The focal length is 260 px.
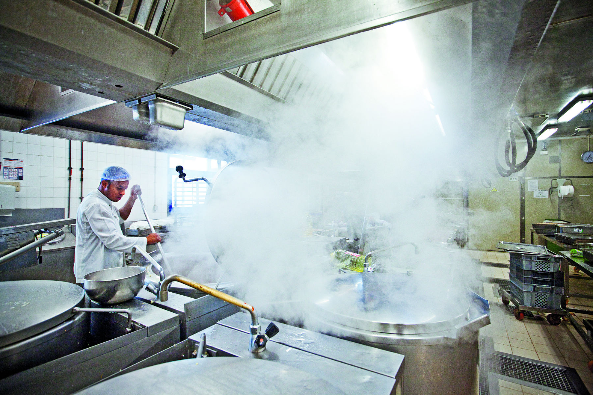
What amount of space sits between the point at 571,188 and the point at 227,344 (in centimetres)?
842

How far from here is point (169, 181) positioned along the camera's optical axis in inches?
233

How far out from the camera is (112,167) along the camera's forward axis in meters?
2.47

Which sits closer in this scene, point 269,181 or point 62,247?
point 269,181

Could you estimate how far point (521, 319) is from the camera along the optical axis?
140 inches

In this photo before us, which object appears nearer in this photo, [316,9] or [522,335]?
[316,9]

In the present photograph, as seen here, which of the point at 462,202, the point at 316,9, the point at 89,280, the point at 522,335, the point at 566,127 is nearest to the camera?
the point at 316,9

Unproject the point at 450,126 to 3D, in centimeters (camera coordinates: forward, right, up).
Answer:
(129, 76, 35)

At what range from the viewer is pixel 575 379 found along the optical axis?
2264mm

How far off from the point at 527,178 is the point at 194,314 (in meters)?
8.43

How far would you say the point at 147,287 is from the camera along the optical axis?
4.58 feet

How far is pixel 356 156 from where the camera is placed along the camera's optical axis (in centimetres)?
186

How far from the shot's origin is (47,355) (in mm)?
833

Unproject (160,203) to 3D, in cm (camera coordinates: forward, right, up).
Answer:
(580, -300, -14)

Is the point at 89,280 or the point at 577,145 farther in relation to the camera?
the point at 577,145

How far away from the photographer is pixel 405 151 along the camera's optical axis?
199cm

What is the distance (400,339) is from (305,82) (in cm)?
127

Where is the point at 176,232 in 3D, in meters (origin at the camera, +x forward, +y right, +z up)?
(4.15, -1.89, -0.55)

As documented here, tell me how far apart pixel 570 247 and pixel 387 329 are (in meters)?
4.39

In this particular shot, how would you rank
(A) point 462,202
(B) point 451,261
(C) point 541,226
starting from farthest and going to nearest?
(A) point 462,202
(C) point 541,226
(B) point 451,261

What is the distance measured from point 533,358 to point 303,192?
2881mm

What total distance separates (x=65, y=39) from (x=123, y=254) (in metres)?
2.36

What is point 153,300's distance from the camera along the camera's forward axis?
4.22 feet
